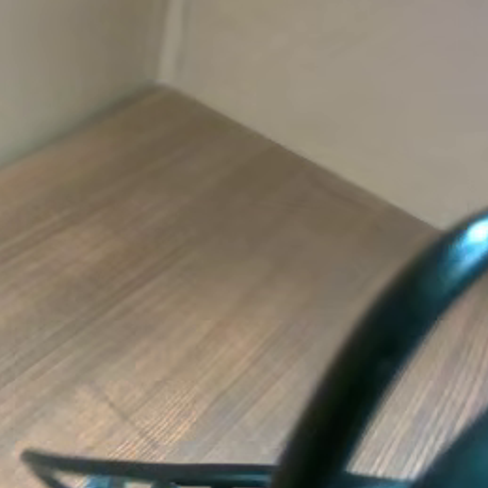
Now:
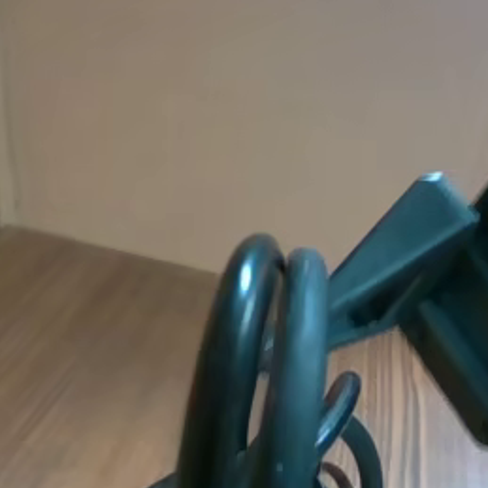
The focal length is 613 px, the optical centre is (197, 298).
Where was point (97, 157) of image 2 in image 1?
[275, 29]
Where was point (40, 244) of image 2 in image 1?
[192, 111]
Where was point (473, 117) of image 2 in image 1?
out of view
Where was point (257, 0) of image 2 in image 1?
out of view
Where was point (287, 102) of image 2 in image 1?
out of view
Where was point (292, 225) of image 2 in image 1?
[468, 156]
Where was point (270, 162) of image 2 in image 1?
[466, 78]
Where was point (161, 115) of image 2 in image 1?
out of view
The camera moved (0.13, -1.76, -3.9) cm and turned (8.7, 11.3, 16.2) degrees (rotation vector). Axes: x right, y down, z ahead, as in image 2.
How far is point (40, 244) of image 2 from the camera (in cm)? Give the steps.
Match in image 1: (192, 111)
Lens distortion: small
With the camera's turn undone = (192, 111) rotated by (-8.7, -11.3, -16.2) degrees = (34, 230)
Parallax in y = 230 - 244 = -14 px
Pixels from centre = 230 - 298 = -68 px
Depth = (focal length * move down - pixels from centre * move ahead) / parallax = (613 * (-1.76) - (-68) * (-3.9)) / (-14) = (-1078.88 - 265.2) / (-14) = -1344.08 / (-14) = 96.0 cm
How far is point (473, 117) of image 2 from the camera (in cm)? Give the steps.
Match in image 1: out of view, so can't triangulate
Depth: about 68.7 cm
